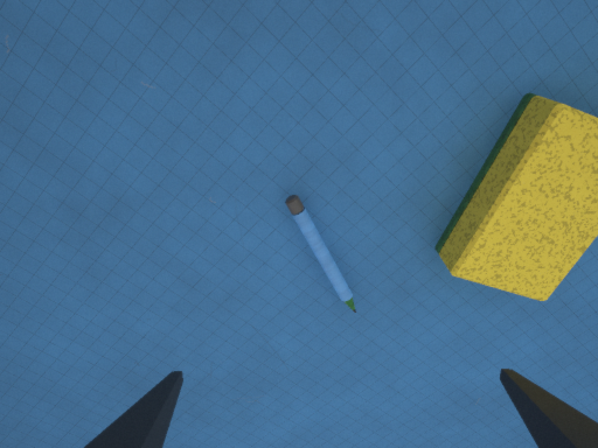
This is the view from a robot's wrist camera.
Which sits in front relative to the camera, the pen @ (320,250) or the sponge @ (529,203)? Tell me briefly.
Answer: It's the sponge.
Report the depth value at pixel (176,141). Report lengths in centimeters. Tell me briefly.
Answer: Estimated at 20.0 centimetres.
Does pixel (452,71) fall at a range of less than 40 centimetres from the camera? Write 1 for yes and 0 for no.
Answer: 1
